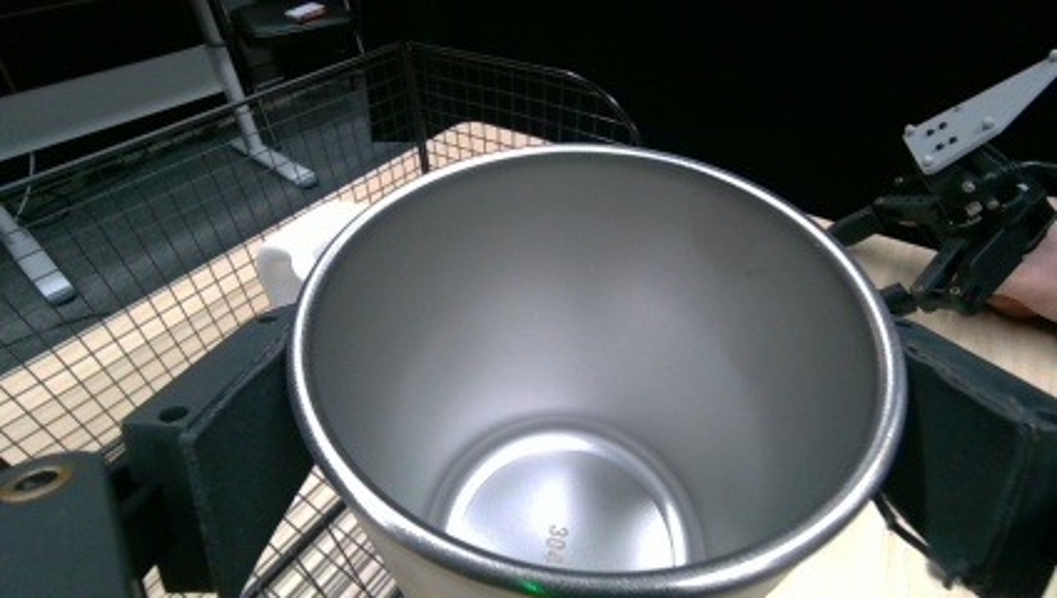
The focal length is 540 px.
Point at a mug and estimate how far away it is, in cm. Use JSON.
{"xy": [599, 372], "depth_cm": 14.1}
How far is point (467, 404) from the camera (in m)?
0.135
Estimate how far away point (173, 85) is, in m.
1.810
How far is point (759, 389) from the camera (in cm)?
10.5
